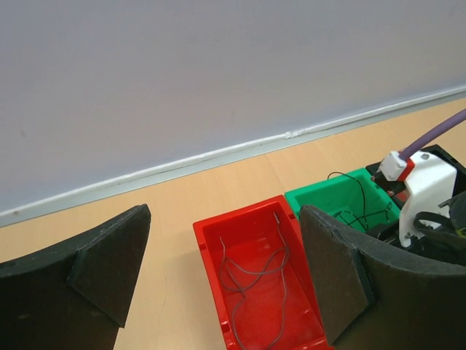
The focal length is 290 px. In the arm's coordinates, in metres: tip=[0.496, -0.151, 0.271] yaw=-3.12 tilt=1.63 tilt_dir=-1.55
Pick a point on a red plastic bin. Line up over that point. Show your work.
Red plastic bin: at (248, 231)
Spot straight below the gripper: (243, 334)
Offset right in the image: about 0.012 m
Offset up in the image: about 0.116 m
Image right, in the arm's axes = (cos(yaw), sin(yaw)) = (cos(-3.12), sin(-3.12)) = (-1.000, -0.022)
Image up, in the arm's axes = (-sin(yaw), cos(yaw)) = (0.022, -1.000)
Move = offset right * image right + offset up * image up = 0.012 * (-1.000, -0.022) + 0.116 * (0.022, -1.000) = (-0.009, -0.116) m
New position = tip + move = (0.496, -0.151) + (-0.009, -0.116) = (0.487, -0.267) m
Distance to move = sqrt((-0.009)^2 + (-0.116)^2) = 0.116 m
Lined up before the move (within 0.02 m)? 0.116 >= 0.02, so no
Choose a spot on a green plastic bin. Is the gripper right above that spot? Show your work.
Green plastic bin: at (337, 196)
Spot straight below the gripper: (243, 334)
Offset right in the image: about 0.135 m
Offset up in the image: about 0.157 m
Image right, in the arm's axes = (cos(yaw), sin(yaw)) = (cos(-3.12), sin(-3.12)) = (-1.000, -0.022)
Image up, in the arm's axes = (-sin(yaw), cos(yaw)) = (0.022, -1.000)
Move = offset right * image right + offset up * image up = 0.135 * (-1.000, -0.022) + 0.157 * (0.022, -1.000) = (-0.132, -0.160) m
New position = tip + move = (0.496, -0.151) + (-0.132, -0.160) = (0.364, -0.311) m
Distance to move = sqrt((-0.132)^2 + (-0.160)^2) = 0.207 m
Lined up (within 0.02 m)? 0.207 >= 0.02, so no
